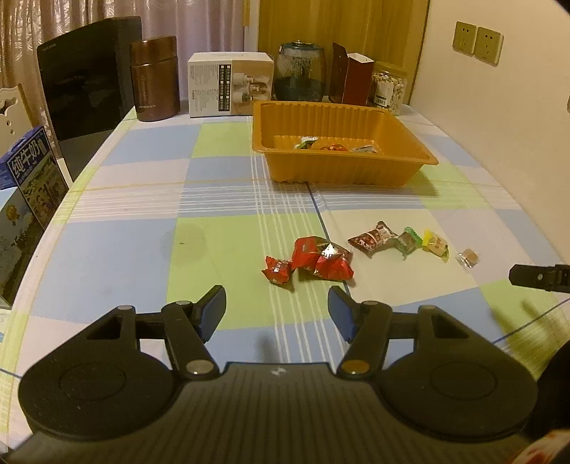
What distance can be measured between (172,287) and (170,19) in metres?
1.491

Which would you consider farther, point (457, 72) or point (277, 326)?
point (457, 72)

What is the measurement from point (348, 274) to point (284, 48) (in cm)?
52.3

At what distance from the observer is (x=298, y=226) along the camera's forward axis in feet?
1.029

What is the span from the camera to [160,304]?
0.735ft

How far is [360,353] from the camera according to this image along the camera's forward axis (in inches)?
2.63

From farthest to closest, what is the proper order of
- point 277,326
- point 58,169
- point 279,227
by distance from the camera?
point 58,169 > point 279,227 > point 277,326

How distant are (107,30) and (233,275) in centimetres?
77.9

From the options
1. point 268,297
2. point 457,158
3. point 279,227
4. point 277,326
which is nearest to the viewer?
point 277,326

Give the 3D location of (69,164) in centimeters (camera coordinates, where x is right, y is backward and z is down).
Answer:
(-77.4, -74.2, -23.2)

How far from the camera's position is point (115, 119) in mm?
683

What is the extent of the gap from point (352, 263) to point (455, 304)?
130 mm

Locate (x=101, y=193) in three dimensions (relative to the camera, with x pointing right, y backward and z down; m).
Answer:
(-0.265, -0.334, -0.050)

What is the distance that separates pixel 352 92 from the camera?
0.570m

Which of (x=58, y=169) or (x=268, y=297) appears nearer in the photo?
(x=268, y=297)

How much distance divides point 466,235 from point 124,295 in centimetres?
43.8

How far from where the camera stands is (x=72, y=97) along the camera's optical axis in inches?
23.10

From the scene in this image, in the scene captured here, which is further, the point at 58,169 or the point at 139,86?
the point at 58,169

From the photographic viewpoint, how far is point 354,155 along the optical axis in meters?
0.319

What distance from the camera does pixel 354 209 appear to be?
341 millimetres

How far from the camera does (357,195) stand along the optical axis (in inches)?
14.36

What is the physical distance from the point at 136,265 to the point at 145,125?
39.7 centimetres

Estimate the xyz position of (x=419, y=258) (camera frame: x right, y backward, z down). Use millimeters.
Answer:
(167, -284, 37)
